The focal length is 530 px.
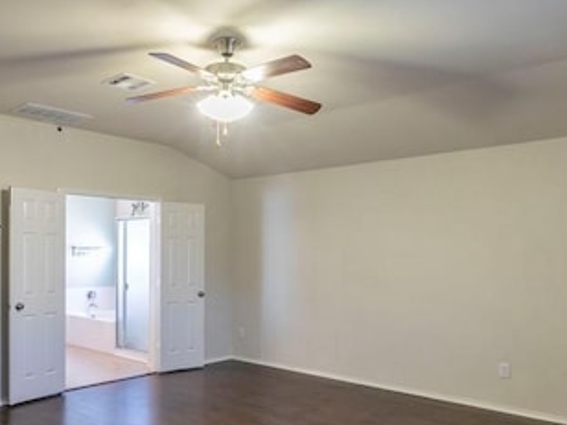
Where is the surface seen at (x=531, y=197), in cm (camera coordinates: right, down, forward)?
(221, -10, 521)

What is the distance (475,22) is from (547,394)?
11.2ft

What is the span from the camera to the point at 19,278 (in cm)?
491

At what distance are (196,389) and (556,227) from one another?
3.82 meters

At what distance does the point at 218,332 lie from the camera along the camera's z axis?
23.3 feet

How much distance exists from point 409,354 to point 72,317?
17.4 feet

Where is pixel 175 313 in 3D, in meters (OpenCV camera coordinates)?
(-1.36, 1.27, 6.43)

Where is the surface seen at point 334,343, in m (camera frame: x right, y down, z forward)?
(0.57, 1.57, 6.35)

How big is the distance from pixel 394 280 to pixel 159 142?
313 centimetres

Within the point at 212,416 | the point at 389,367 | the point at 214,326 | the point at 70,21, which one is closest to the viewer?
the point at 70,21

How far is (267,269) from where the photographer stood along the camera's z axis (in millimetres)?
7007

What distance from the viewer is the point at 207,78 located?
342 centimetres

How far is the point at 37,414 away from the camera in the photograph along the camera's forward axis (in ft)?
14.8

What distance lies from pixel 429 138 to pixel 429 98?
0.82 m

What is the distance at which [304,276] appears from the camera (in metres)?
6.66

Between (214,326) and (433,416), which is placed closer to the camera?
(433,416)

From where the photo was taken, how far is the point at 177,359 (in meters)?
6.40

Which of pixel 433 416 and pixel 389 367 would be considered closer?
pixel 433 416

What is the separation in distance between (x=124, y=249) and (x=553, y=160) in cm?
565

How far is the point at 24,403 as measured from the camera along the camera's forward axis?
15.7ft

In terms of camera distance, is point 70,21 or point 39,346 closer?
point 70,21

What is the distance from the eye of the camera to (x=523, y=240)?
5213 millimetres

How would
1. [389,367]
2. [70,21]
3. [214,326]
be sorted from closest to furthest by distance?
[70,21] → [389,367] → [214,326]
